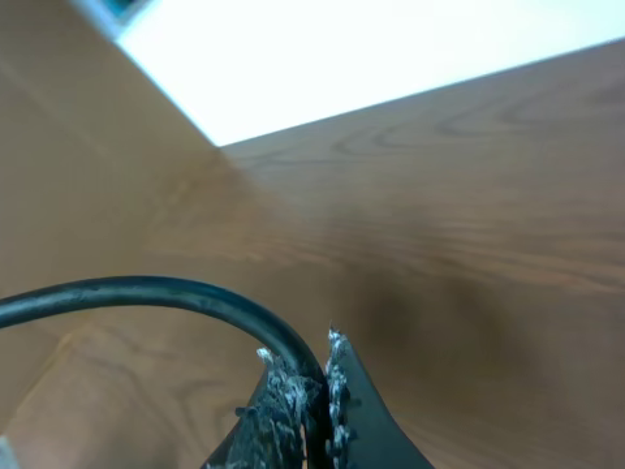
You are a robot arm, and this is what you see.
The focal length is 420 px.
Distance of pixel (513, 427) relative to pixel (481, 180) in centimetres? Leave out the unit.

28.2

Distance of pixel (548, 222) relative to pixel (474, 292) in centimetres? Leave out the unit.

9.9

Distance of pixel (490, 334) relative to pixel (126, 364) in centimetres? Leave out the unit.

59.0

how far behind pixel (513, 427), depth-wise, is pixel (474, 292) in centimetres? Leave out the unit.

9.3

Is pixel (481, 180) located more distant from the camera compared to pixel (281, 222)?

no

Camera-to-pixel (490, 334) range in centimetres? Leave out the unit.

37.3

